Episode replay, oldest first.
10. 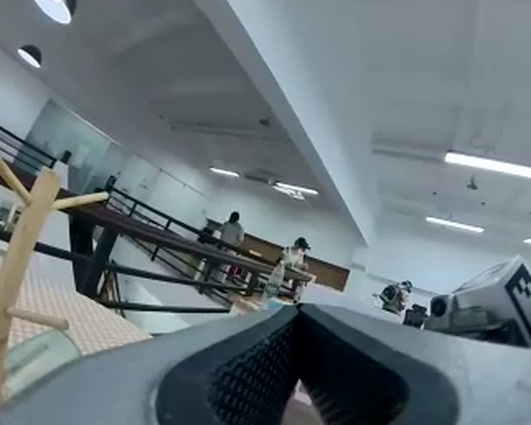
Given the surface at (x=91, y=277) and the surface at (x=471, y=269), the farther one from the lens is the surface at (x=471, y=269).
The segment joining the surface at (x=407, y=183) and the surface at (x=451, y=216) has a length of 174 cm.
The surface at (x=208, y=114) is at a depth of 559 cm.
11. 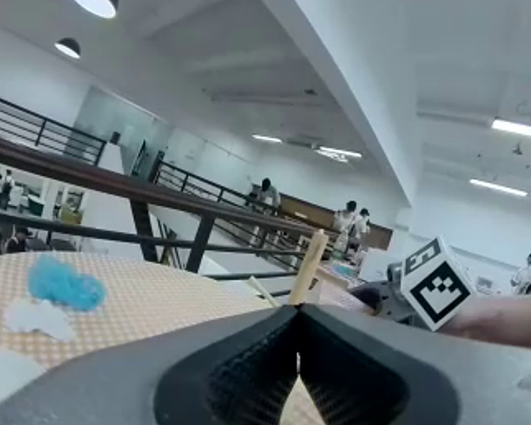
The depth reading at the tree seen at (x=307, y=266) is 33 cm.
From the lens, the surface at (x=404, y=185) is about 429 cm away.
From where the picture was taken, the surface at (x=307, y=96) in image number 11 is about 489 cm away.
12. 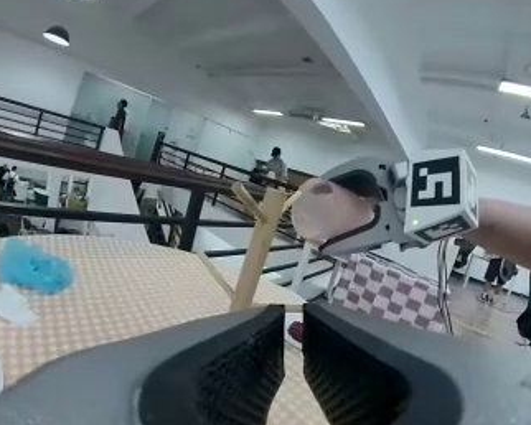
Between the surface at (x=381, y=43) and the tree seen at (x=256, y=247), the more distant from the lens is the surface at (x=381, y=43).
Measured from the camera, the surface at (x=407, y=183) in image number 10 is 466 cm away.
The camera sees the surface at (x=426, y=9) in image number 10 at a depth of 161 cm.
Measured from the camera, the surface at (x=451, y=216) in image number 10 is 510 cm away.
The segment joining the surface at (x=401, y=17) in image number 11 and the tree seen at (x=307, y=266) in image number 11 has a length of 324 cm.
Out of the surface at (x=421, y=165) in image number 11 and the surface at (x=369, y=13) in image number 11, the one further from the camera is the surface at (x=421, y=165) in image number 11.
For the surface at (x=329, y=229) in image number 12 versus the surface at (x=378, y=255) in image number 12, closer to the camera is the surface at (x=329, y=229) in image number 12.
